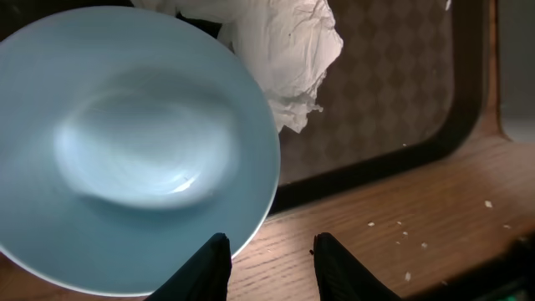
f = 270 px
Q1. How far apart are the fingertips and the white tissue?
A1. 0.10 m.

Q2. Distance and direction, both horizontal and vertical, from the gripper's aim to the small pale blue bowl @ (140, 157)?
A2. Left: 0.07 m, up: 0.00 m.

Q3. How far is the small pale blue bowl beyond where the jaws currently end, along the gripper axis?
A3. 0.06 m.

